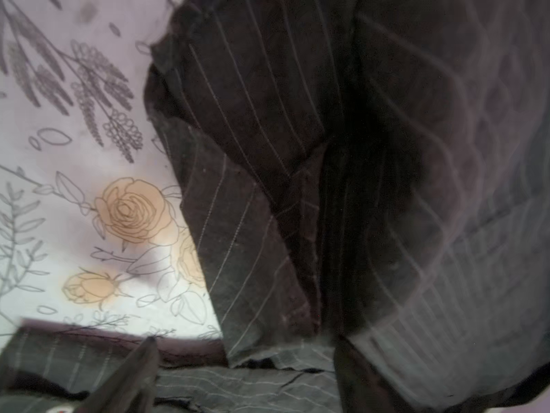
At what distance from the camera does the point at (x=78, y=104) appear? 6.7 centimeters.
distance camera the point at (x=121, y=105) 7.1 centimeters.
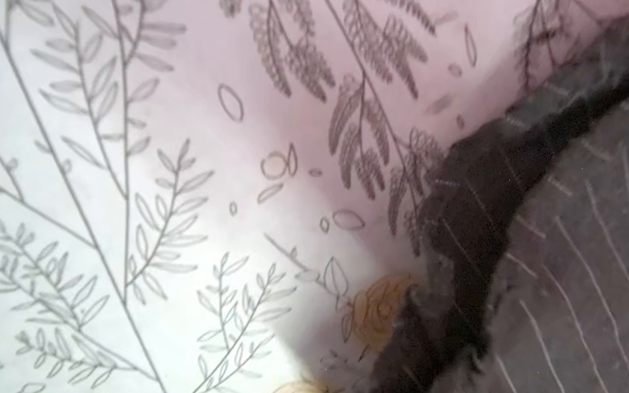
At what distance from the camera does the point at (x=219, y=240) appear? 11.3 centimeters.
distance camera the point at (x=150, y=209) 10.8 centimeters.
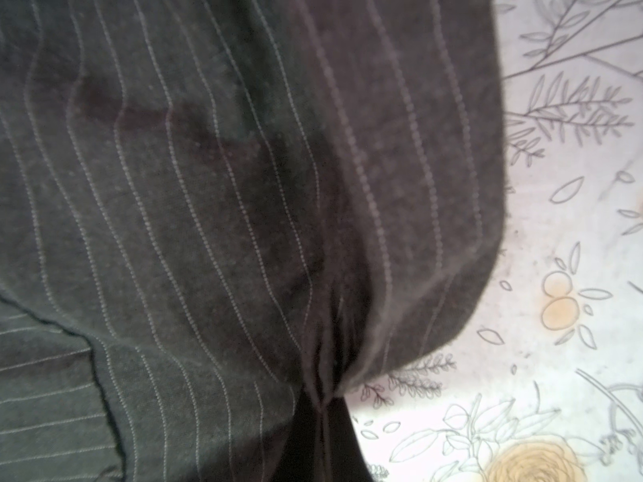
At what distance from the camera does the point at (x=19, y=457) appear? 9.4 centimeters.
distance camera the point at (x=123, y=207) 7.3 centimeters.
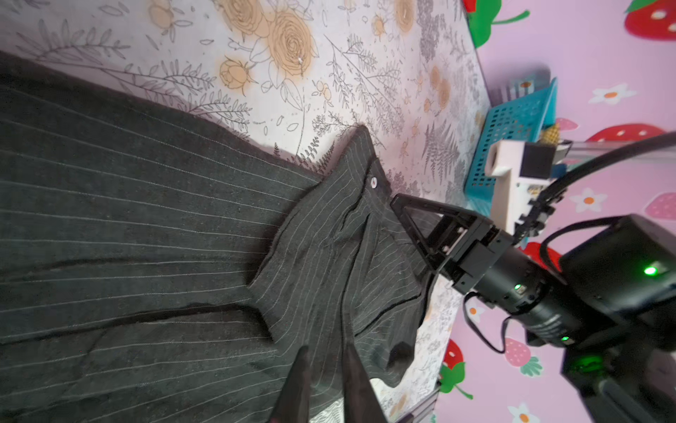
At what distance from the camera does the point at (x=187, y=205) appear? 15.6 centimeters.
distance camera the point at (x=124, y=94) 12.2 centimeters.
